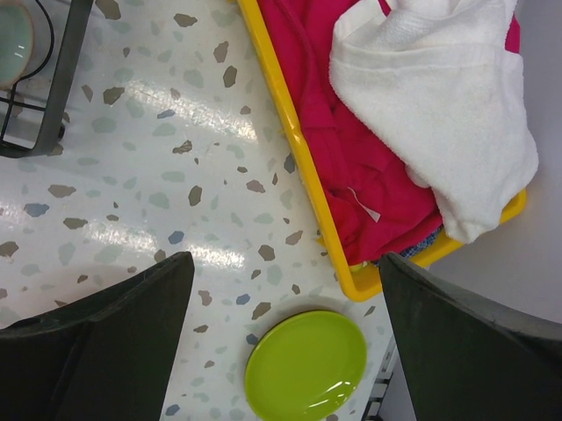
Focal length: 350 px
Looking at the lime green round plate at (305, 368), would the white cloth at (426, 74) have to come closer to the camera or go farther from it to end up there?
farther

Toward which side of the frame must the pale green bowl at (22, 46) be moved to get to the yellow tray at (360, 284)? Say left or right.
right

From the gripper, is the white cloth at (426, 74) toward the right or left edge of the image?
right

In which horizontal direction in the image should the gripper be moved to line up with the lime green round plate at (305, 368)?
right

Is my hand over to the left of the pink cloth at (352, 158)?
yes

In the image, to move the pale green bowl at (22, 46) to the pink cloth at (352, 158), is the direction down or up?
down

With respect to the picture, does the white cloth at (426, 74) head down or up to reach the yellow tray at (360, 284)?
down

